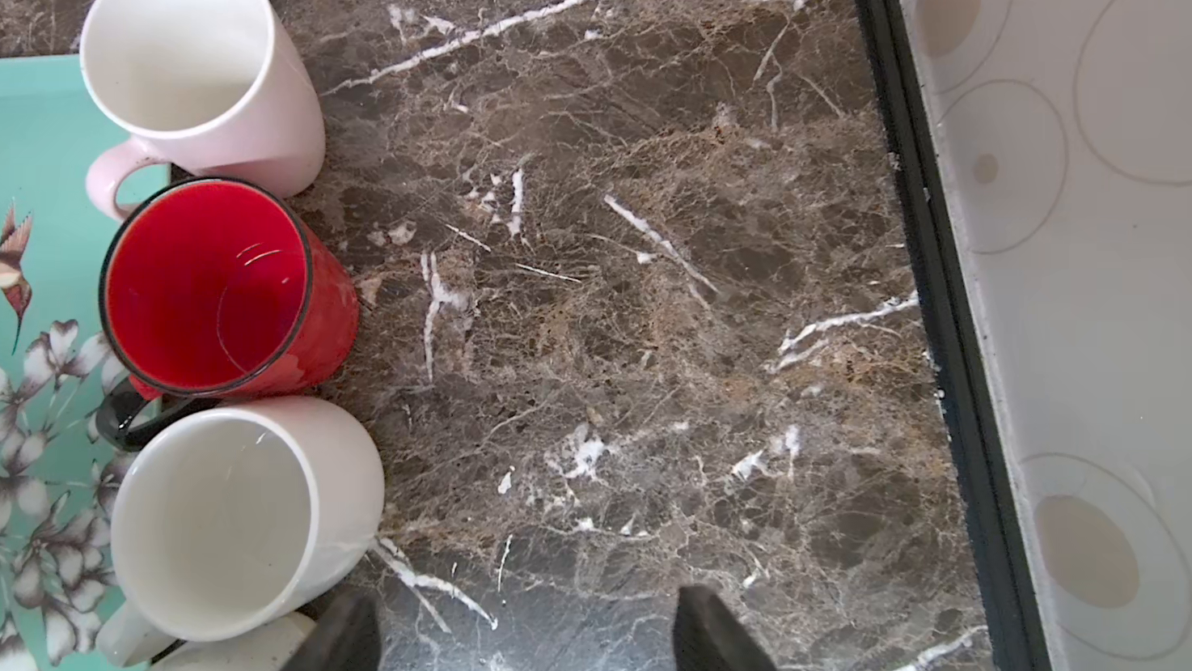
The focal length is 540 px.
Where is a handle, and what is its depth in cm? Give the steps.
Location: (136, 154)
Edge pixels: (98, 208), (145, 139)
Span in pixels = √((145 − 98)² + (208 − 139)²) = 83 px
Physical span ≈ 3.4 cm
Distance from the camera = focal length × physical span ÷ span in pixels = 540 × 3.4 ÷ 83 = 22.1 cm
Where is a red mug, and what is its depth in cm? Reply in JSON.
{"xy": [228, 295], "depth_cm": 29.3}
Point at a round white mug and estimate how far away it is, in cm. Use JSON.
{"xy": [190, 59], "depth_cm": 26.2}
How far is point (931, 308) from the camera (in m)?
0.34
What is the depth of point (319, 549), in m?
0.21
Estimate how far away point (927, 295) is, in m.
0.34
